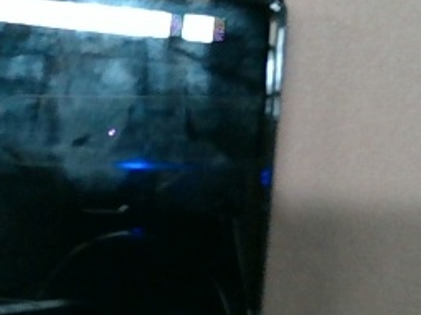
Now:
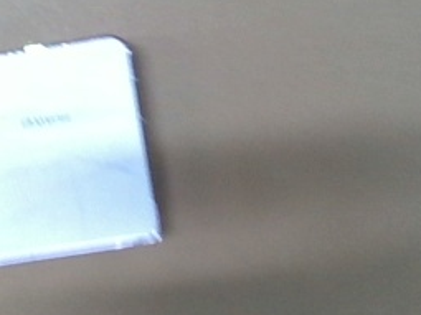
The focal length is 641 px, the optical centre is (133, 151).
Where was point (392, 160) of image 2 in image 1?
out of view
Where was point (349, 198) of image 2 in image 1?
out of view
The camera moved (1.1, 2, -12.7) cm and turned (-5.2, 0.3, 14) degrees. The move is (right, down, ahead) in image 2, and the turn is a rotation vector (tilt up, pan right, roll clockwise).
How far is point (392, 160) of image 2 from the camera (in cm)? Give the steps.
In image 1: out of view, so can't triangulate
Depth by eye ≈ 27.4 cm
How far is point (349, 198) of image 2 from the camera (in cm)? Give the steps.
In image 1: out of view, so can't triangulate
Depth by eye ≈ 27.6 cm
